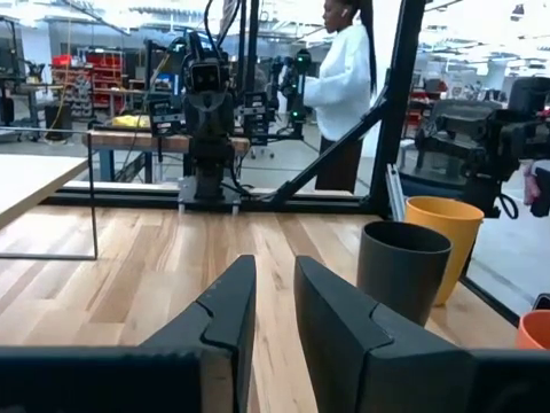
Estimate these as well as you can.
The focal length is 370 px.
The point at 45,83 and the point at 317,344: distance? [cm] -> roughly 470.1 centimeters
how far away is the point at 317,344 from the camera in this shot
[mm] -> roughly 84 millimeters
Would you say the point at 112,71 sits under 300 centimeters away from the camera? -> no
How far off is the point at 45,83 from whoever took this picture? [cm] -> roughly 382.4 centimeters
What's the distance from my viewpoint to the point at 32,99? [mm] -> roughly 3851 millimeters
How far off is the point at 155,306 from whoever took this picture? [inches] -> roughly 16.9 inches
